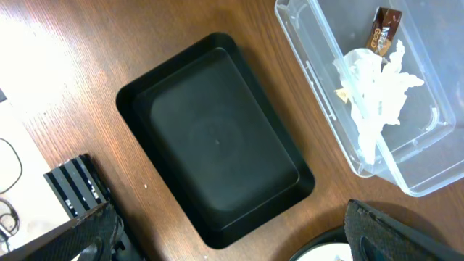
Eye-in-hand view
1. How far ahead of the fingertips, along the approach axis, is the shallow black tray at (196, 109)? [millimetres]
About 271mm along the axis.
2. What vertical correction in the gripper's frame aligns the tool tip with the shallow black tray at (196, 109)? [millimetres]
Move 57mm down.
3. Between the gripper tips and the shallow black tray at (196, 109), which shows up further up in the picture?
The shallow black tray at (196, 109) is further up in the picture.
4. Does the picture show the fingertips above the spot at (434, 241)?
Yes.
